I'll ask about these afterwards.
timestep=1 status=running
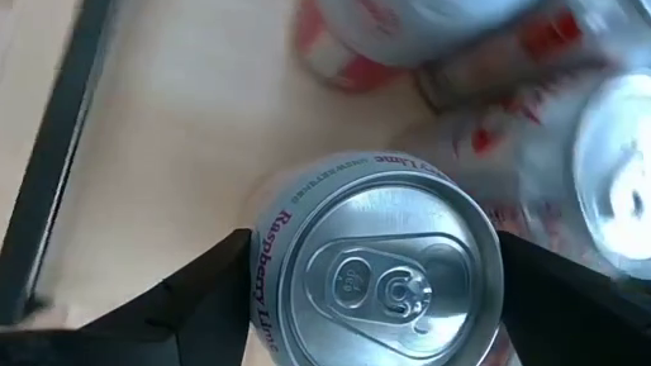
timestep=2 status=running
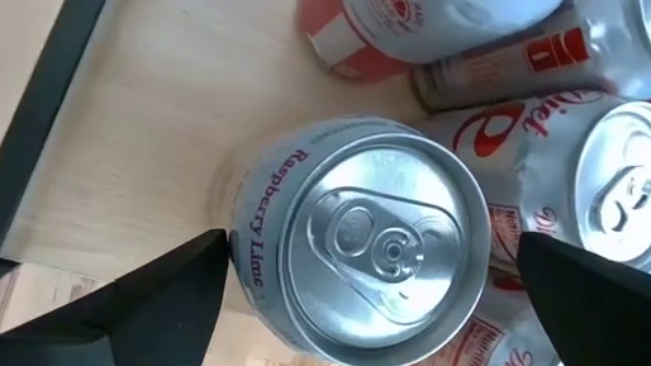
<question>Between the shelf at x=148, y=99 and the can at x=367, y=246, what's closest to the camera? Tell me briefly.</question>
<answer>That's the can.</answer>
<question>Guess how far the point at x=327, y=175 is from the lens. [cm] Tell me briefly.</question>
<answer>That's 9.1cm.</answer>
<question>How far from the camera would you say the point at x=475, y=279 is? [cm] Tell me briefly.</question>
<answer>10.4cm, roughly.</answer>
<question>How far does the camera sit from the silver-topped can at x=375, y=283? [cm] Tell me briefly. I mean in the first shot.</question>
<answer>That's 8.9cm.</answer>
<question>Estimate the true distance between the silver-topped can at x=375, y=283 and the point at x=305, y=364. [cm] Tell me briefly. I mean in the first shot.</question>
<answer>Somewhere around 2.2cm.</answer>
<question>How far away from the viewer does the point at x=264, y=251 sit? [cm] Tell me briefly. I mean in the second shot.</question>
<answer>Somewhere near 9.1cm.</answer>
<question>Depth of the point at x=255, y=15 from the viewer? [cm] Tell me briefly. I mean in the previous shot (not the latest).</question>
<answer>20.4cm, roughly.</answer>
